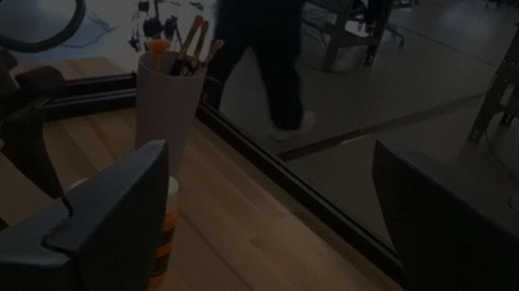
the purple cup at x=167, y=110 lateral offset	left: 0.090 m
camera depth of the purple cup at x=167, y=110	0.492 m
